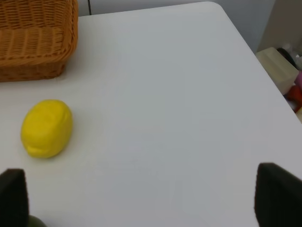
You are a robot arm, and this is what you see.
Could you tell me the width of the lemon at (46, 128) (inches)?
2.6
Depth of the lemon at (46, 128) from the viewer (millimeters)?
402
